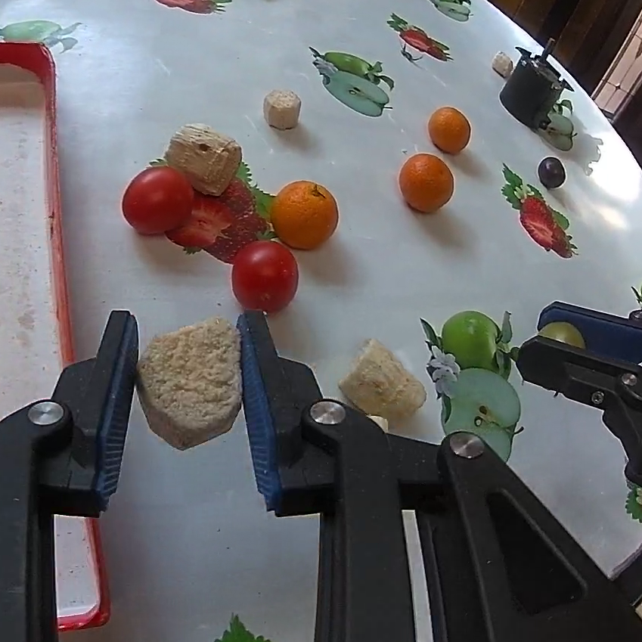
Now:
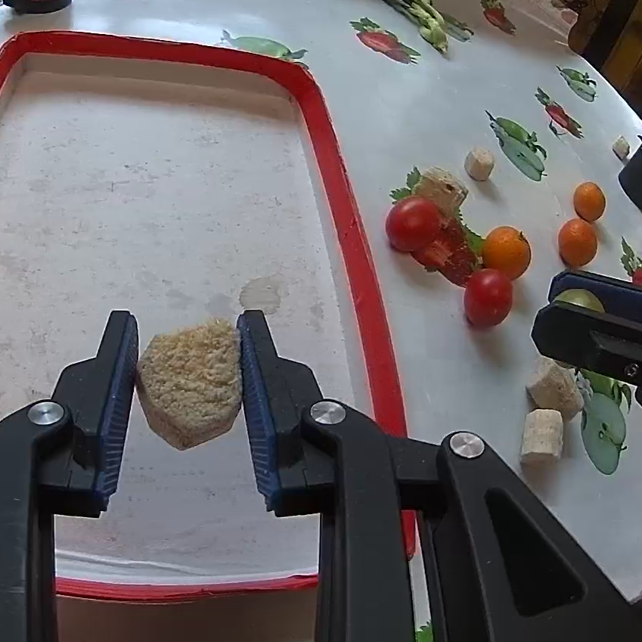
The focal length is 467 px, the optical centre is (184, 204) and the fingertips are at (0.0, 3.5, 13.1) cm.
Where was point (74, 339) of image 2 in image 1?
out of view
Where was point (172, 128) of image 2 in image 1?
out of view
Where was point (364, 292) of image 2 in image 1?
[57, 295]
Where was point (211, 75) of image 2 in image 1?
out of view
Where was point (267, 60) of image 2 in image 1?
[14, 46]
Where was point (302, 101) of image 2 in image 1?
[44, 82]
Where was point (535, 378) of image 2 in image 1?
[345, 373]
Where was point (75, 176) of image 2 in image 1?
out of view
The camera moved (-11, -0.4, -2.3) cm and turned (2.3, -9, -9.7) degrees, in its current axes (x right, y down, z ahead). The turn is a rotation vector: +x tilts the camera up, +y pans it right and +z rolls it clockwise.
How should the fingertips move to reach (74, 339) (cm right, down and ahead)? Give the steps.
Same point in image 1: out of view, so can't triangulate
Depth ≈ 18.9 cm
Right of the camera ≈ -4.7 cm
Down from the camera ≈ 5.7 cm
Offset = (right, down, depth) - fingertips = (-4.7, 5.7, 18.9) - (0.0, 3.5, 13.1) = (-4.7, 2.2, 5.8) cm
Between the fingers? no
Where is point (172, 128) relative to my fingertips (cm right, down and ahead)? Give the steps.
Same point in image 1: out of view, so can't triangulate
Depth ≈ 28.6 cm
Right of the camera = (x - centre x) * depth / focal length = (172 - 184) * 28.6 / 467 = -0.7 cm
Down from the camera = (y - centre y) * depth / focal length = (128 - 204) * 28.6 / 467 = -4.7 cm
Offset = (right, down, depth) - fingertips = (-0.7, -4.7, 28.6) - (0.0, 3.5, 13.1) = (-0.7, -8.2, 15.5) cm
Between the fingers? no
